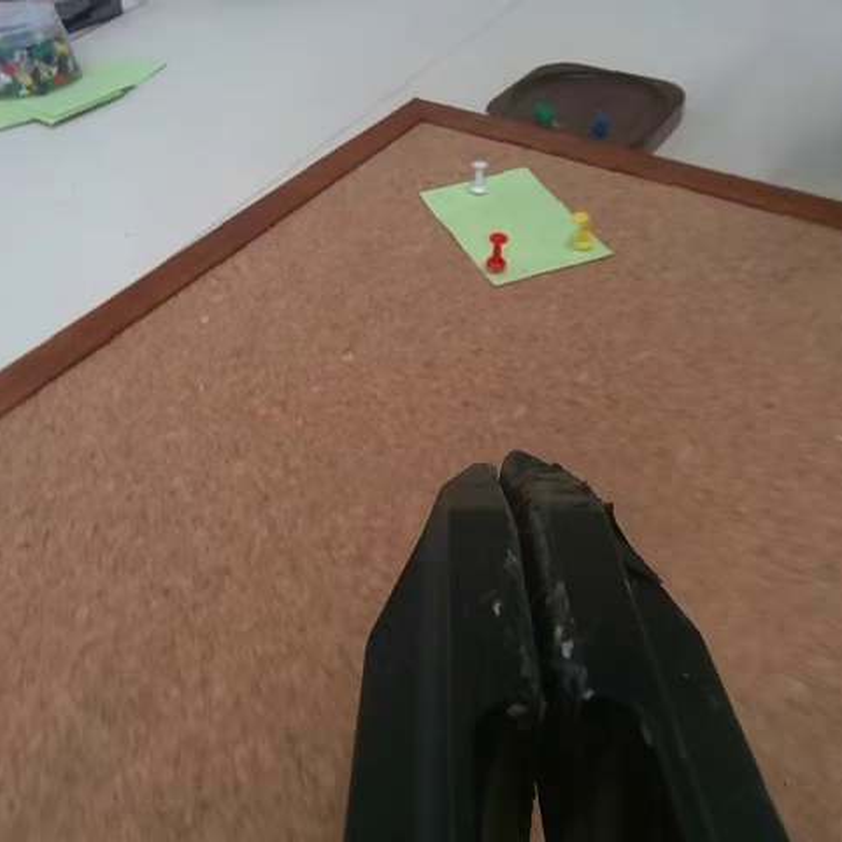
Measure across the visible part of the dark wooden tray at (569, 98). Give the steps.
Physical span ~ 9.2 cm
Edges: (510, 87), (679, 120)
Span in pixels = sqrt((679 - 510)**2 + (120 - 87)**2) = 172 px
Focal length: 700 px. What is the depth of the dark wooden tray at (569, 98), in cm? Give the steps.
Distance from the camera = focal length * physical span / span in pixels = 700 * 9.2 / 172 = 37.4 cm
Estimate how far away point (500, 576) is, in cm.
6.7
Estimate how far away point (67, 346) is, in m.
0.24
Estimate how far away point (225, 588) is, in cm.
17.4
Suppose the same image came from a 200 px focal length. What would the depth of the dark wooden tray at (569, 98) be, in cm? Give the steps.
Distance from the camera = focal length * physical span / span in pixels = 200 * 9.2 / 172 = 10.7 cm
